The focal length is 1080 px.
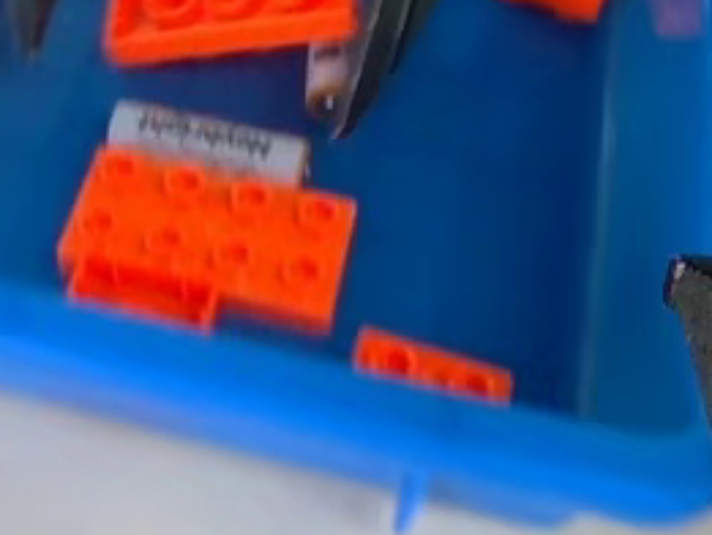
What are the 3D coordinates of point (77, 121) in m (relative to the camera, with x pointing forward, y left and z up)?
(0.252, 0.067, 0.035)

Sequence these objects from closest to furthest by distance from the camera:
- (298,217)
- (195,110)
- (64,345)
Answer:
(64,345) → (298,217) → (195,110)

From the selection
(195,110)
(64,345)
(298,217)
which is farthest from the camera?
(195,110)

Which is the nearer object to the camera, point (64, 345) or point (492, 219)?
point (64, 345)

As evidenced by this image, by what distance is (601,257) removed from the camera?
243 mm

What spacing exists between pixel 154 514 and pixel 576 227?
0.374 ft

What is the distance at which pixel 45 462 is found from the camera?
21.0 cm

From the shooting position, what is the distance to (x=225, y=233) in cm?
22.8

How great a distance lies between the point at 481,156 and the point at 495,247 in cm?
2.5

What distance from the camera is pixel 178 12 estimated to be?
250mm

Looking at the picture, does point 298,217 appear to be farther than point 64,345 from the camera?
Yes

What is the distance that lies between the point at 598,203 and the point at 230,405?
118mm

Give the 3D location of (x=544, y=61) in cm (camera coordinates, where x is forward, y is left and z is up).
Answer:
(27.6, -4.7, 5.2)

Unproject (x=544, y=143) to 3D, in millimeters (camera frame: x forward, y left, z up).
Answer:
(263, -44, 30)

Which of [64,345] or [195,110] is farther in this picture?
[195,110]

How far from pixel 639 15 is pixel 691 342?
178 millimetres

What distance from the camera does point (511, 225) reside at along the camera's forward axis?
0.250m

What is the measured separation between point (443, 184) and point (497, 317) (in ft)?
0.116

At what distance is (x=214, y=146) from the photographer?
0.776 ft

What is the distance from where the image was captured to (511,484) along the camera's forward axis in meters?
0.171

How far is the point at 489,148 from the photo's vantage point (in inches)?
10.27

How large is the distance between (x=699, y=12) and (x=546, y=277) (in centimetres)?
6.3

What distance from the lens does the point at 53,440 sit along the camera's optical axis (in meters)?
0.212
